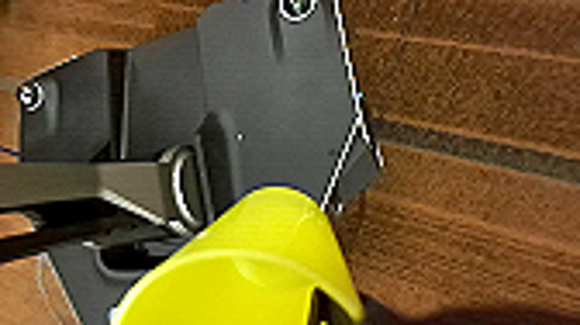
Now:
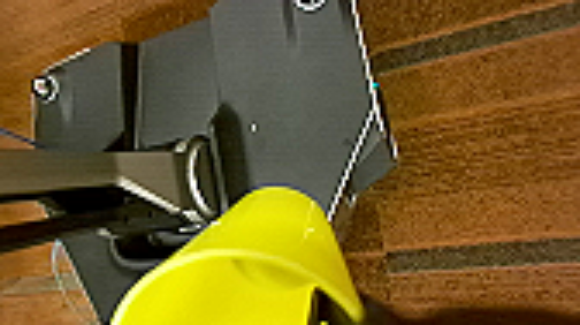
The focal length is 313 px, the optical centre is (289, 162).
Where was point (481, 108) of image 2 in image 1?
[458, 218]
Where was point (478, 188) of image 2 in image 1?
[421, 283]
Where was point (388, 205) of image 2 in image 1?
hidden
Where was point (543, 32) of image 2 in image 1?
[546, 178]
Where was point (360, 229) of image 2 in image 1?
hidden
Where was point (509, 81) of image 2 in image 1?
[494, 206]
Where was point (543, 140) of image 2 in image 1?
[496, 270]
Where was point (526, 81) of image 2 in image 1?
[509, 213]
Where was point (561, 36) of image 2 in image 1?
[559, 188]
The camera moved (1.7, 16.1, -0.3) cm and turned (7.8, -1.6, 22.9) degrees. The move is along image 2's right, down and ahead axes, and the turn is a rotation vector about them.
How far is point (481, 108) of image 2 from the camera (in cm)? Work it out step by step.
In image 1: (458, 218)
Lens distortion: small
Corrected for the turn = (458, 218) rotated by (-7.8, 1.6, -22.9) degrees = (490, 188)
Shift in y = 188 - 108 = 80 px
Pixels from centre = 188 - 162 = 26 px
Depth = (focal length * move down - pixels from centre * move ahead) / shift = (313 * 16.1 - 26 * (-0.3)) / 80 = (5039.3 - (-7.8)) / 80 = 5047.1 / 80 = 63.1 cm
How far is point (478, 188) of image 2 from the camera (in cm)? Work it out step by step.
In image 1: (421, 283)
Lens distortion: small
Corrected for the turn = (421, 283) rotated by (-7.8, 1.6, -22.9) degrees = (487, 267)
Shift in y = 267 - 188 = 79 px
Pixels from centre = 267 - 162 = 105 px
Depth = (focal length * move down - pixels from centre * move ahead) / shift = (313 * 16.1 - 105 * (-0.3)) / 79 = (5039.3 - (-31.5)) / 79 = 5070.8 / 79 = 64.2 cm
